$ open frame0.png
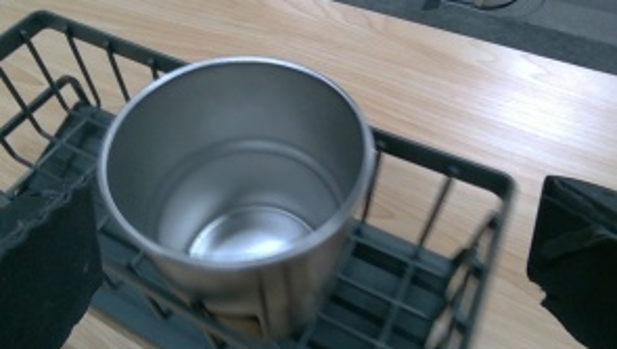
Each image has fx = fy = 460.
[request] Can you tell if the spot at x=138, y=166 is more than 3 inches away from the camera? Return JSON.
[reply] {"result": true}
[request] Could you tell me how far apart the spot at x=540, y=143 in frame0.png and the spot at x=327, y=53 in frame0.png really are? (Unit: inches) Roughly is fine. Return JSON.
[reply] {"result_in": 6}
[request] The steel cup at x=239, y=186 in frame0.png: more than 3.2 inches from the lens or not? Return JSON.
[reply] {"result": true}
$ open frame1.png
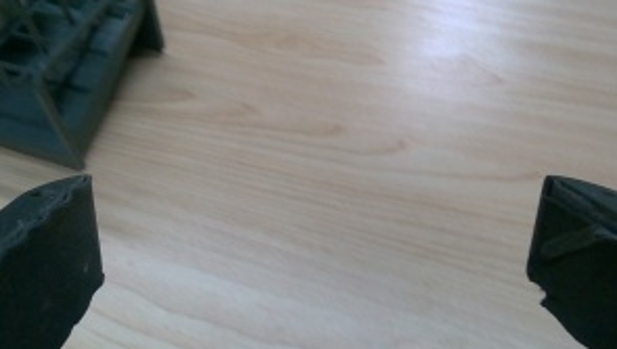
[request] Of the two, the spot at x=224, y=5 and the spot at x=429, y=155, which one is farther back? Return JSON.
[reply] {"result": "spot at x=224, y=5"}
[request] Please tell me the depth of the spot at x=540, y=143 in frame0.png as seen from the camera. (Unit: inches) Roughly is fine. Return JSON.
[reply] {"result_in": 12}
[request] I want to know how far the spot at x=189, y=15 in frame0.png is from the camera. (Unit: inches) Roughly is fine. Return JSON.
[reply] {"result_in": 15}
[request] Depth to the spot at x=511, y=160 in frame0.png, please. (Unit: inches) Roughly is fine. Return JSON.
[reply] {"result_in": 12}
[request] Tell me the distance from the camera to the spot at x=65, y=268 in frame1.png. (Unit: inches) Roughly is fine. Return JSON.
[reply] {"result_in": 3}
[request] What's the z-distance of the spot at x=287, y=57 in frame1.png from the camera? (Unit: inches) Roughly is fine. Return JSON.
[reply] {"result_in": 10}
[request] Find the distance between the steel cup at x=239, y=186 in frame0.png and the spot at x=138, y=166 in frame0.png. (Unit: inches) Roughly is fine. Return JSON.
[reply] {"result_in": 2}
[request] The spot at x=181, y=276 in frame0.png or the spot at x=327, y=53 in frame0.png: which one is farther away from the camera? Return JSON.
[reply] {"result": "spot at x=327, y=53 in frame0.png"}
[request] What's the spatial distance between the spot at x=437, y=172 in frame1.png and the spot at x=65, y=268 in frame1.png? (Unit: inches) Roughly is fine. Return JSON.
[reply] {"result_in": 7}
